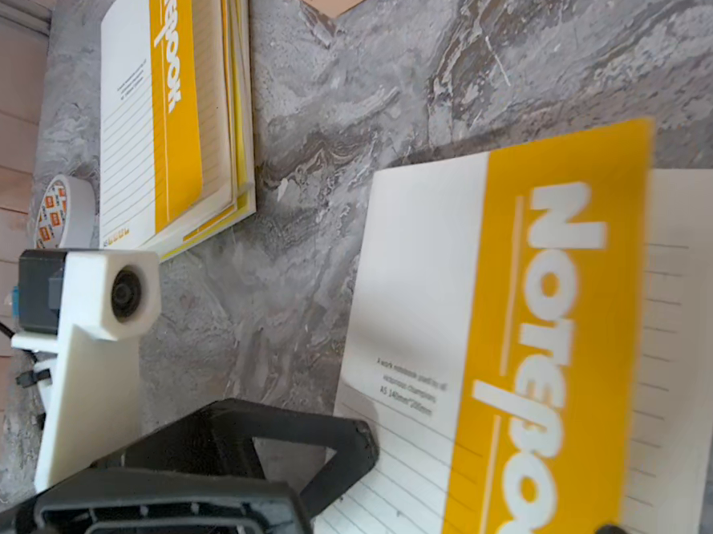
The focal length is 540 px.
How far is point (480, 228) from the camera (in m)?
0.221
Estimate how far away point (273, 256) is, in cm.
31.3
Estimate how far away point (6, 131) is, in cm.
71.9
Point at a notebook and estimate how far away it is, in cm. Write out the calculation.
Position in the image: (540, 292)
Edges: (336, 404), (707, 464)
Apparent span = √((707 - 336)² + (464 - 404)²) = 376 px
Actual span ≈ 14.7 cm
Distance from the camera = focal length · actual span / apparent span = 540 · 14.7 / 376 = 21.1 cm
